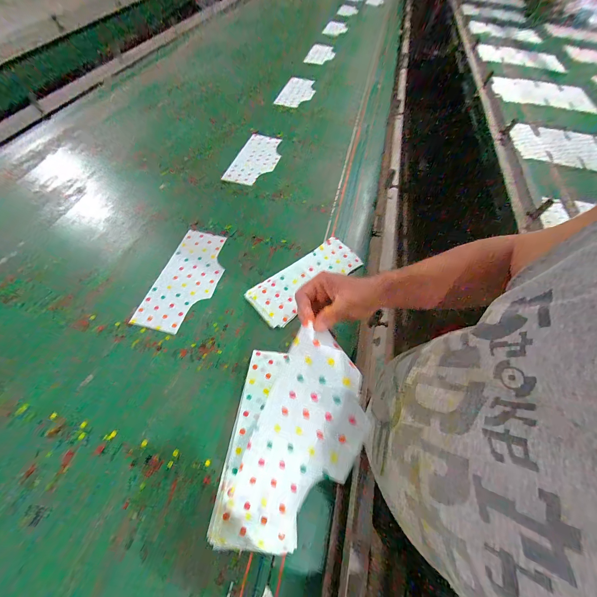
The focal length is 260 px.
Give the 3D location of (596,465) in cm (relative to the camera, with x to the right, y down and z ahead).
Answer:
(18.7, 10.5, 16.3)

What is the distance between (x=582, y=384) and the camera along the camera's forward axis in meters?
0.182

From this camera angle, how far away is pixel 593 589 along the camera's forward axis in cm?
15.2

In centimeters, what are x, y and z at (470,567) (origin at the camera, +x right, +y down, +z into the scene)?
(14.5, 22.7, 21.8)

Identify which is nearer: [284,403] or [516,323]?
[516,323]

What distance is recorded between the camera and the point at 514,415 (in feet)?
0.712

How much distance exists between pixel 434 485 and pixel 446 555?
5.8 centimetres

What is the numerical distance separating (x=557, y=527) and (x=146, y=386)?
55.1 centimetres

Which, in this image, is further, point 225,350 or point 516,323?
point 225,350

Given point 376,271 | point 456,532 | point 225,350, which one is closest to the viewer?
point 456,532

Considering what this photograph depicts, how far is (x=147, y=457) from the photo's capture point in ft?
1.386

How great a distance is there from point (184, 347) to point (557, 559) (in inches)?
21.66

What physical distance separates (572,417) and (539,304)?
0.315 feet

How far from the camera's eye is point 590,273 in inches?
8.17

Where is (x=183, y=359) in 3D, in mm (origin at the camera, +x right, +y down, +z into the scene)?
(-232, 122, 521)

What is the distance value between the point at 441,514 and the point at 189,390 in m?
0.427

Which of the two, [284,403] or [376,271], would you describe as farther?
[376,271]

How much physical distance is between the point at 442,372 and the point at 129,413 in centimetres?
50.0

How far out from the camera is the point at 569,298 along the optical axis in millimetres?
211

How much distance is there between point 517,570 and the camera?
0.186m

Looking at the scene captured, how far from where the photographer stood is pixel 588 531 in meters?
0.158

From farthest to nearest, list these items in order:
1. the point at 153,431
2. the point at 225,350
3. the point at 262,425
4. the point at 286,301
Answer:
the point at 286,301
the point at 225,350
the point at 153,431
the point at 262,425

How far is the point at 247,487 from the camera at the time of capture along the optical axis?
382mm
